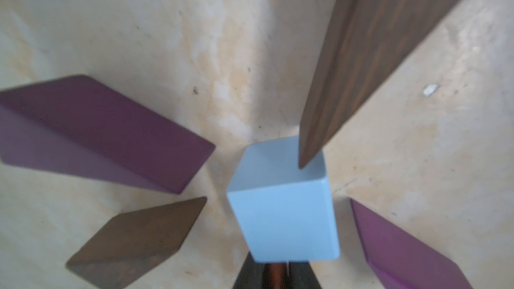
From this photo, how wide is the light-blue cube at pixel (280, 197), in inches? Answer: 1.1
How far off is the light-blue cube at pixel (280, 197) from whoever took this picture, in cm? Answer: 5.4
